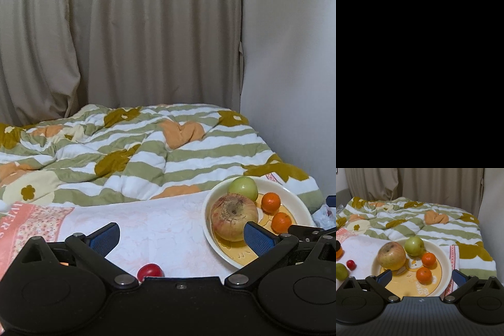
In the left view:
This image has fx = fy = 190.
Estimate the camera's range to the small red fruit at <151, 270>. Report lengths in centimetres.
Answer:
22.8 centimeters.
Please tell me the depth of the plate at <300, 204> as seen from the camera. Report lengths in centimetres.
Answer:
29.1 centimeters.
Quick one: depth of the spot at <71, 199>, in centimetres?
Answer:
60.3 centimeters.
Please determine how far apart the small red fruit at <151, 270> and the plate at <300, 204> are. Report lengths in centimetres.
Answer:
28.4 centimeters.
